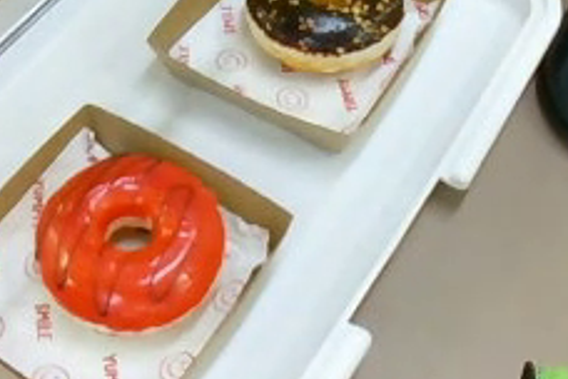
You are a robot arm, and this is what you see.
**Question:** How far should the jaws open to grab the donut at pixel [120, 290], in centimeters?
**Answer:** About 8.9 centimeters.

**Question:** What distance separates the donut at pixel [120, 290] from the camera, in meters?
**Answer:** About 0.404 meters.

